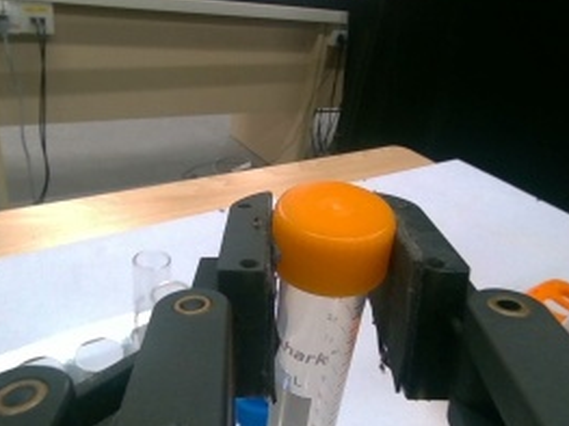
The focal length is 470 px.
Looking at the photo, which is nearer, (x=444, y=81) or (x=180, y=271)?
(x=180, y=271)

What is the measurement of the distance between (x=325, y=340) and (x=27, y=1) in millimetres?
1457

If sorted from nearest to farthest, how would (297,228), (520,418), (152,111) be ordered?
(520,418)
(297,228)
(152,111)

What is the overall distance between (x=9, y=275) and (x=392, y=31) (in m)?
1.347

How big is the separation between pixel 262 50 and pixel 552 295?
5.134 ft

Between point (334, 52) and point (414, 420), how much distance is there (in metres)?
1.744

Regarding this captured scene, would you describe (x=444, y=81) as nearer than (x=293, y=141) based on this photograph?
Yes

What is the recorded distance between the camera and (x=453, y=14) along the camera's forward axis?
54.68 inches

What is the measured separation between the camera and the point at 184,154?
84.74 inches

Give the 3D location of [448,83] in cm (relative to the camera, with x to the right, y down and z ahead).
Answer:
(48.9, -38.7, 142.1)

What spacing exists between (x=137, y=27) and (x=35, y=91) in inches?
14.30

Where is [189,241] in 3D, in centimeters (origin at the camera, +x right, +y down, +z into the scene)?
(-8.1, 2.4, 39.6)

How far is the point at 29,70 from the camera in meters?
1.326

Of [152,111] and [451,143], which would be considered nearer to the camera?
[451,143]

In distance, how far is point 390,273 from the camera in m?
0.096

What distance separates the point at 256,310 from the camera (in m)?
0.079

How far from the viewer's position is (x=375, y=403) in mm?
281

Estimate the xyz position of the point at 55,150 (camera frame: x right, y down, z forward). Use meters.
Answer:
(-0.987, -0.270, 1.985)

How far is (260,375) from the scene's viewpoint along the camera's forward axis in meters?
0.081

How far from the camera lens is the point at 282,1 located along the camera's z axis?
1565 mm

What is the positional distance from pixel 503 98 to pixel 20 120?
1.382 meters

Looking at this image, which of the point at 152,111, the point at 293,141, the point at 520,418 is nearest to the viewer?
the point at 520,418

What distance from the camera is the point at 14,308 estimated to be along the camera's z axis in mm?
295
